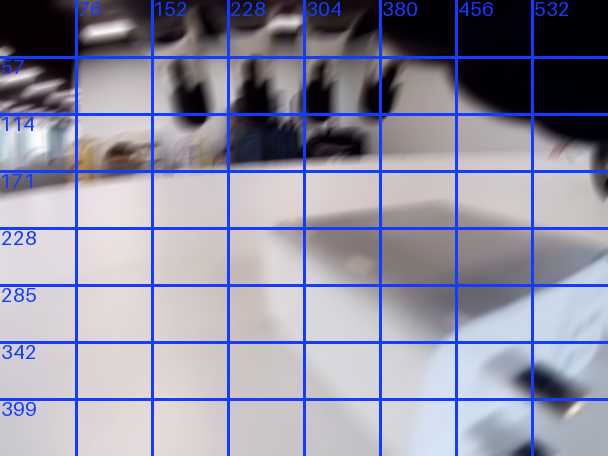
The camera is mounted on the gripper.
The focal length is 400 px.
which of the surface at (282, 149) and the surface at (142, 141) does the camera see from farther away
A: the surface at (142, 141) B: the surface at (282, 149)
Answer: A
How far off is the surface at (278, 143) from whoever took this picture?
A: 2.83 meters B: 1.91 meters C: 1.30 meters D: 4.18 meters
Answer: D
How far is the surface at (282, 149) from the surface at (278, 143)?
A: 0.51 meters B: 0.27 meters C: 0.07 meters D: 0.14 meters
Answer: C
